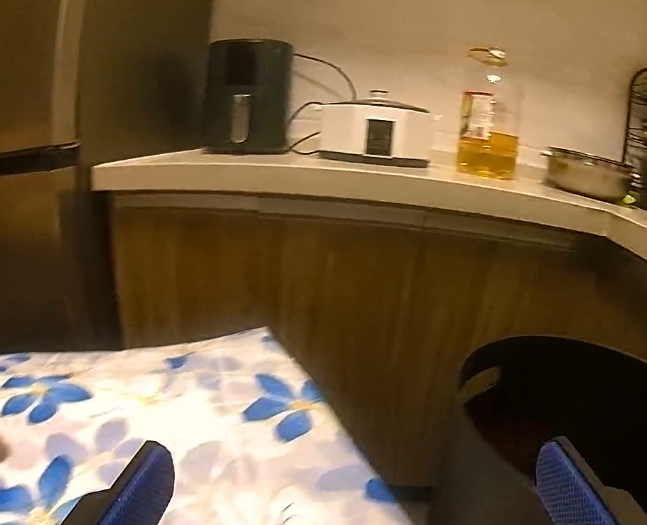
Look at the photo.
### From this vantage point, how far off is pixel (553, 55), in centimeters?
110.1 cm

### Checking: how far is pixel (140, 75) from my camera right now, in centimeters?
88.9 cm

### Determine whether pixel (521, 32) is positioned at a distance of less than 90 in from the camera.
Yes

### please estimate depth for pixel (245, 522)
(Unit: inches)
9.0 in

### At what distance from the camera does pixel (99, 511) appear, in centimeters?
7.0 cm

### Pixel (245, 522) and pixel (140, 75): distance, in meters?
0.963 m

